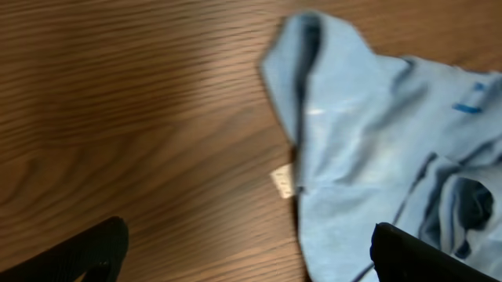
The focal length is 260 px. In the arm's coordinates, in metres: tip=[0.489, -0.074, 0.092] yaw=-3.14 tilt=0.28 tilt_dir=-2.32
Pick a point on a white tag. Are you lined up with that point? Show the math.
White tag: at (281, 175)
Going straight down, the gripper lands at: (224, 155)
Gap right in the image ≈ 0.044 m
Gap up in the image ≈ -0.019 m
Image right, in the arm's axes = (cos(yaw), sin(yaw)) = (cos(-3.14), sin(-3.14)) = (-1.000, -0.002)
Image up, in the arm's axes = (-sin(yaw), cos(yaw)) = (0.002, -1.000)
Move = gap right × image right + gap up × image up = 0.044 × (-1.000, -0.002) + (-0.019) × (0.002, -1.000) = (-0.044, 0.019) m
Target = tip + move = (0.489, -0.074) + (-0.044, 0.019) = (0.445, -0.055) m
Distance to move = √((-0.044)² + 0.019²) = 0.048 m
Lined up (within 0.02 m)? 0.048 ≥ 0.02, so no
